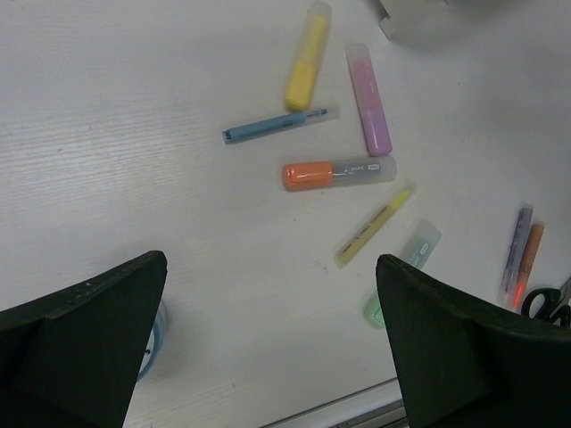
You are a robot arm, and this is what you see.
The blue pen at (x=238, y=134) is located 19 cm from the end effector's fingertips.
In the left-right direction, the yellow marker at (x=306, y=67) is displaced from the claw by 3 cm right.
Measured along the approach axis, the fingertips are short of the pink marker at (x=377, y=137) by 20 cm.
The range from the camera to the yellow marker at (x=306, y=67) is 33 cm.
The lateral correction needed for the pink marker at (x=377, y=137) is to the right.
